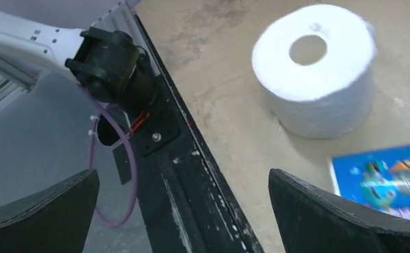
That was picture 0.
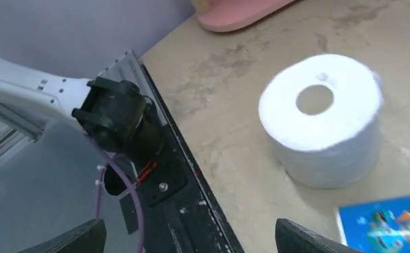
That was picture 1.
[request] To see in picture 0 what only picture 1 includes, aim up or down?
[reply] Up
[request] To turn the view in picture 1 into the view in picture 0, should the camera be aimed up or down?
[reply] Down
